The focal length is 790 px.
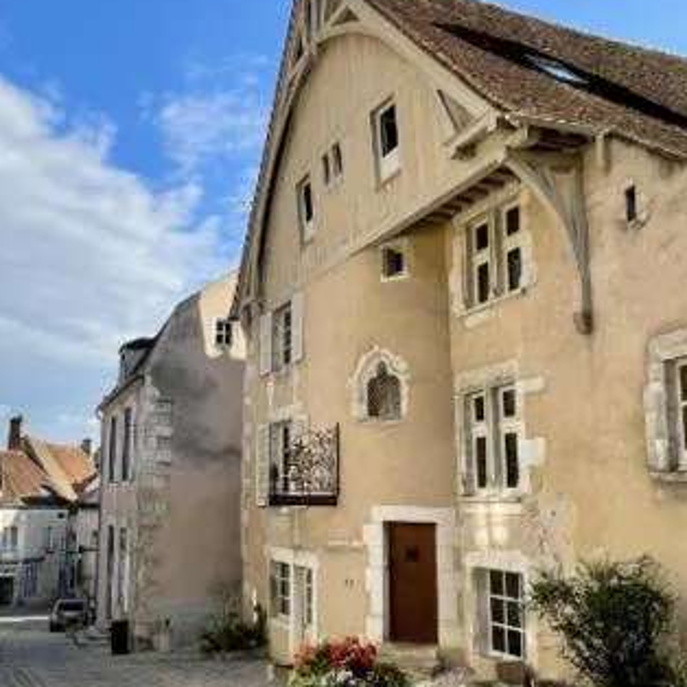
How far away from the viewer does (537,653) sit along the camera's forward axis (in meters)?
8.98

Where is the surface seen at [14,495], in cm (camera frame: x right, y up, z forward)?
(-1805, -832, 4164)

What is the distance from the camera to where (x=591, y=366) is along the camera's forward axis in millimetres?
8715

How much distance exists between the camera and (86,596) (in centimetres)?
2805

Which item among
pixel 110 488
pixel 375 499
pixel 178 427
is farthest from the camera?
pixel 110 488

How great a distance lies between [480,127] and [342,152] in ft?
14.7

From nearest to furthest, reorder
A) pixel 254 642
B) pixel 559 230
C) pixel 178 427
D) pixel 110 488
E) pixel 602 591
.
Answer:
pixel 602 591
pixel 559 230
pixel 254 642
pixel 178 427
pixel 110 488

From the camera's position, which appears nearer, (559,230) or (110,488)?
(559,230)

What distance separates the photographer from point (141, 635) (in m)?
16.3

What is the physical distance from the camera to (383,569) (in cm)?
1101

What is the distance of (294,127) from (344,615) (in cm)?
889

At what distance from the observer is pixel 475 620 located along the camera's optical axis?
10234 millimetres

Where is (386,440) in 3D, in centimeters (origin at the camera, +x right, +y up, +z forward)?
(60, -141, 1123)

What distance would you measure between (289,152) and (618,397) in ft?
29.2

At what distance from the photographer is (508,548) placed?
975cm

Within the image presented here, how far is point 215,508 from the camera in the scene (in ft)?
57.6

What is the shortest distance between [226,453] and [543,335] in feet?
33.9

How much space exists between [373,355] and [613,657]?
557 cm

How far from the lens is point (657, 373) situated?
7907mm

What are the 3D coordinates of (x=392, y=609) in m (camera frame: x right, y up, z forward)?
(0.70, -3.79, 10.98)

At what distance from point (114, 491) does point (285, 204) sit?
32.2ft

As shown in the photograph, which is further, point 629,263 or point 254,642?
point 254,642
